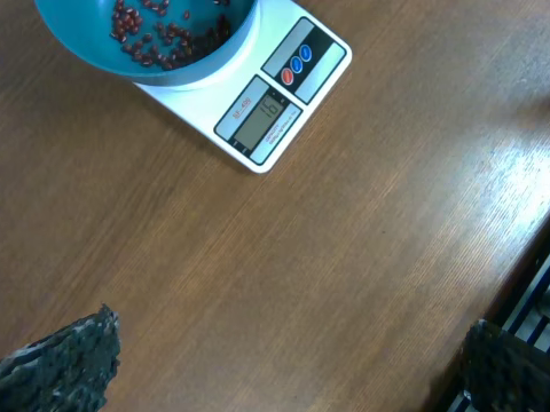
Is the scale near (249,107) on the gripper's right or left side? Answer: Left!
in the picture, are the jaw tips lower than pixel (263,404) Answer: No.
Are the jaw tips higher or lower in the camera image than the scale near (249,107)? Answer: The jaw tips are lower in the camera image.
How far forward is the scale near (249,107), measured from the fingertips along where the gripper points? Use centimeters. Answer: Around 28.0 centimeters to go.
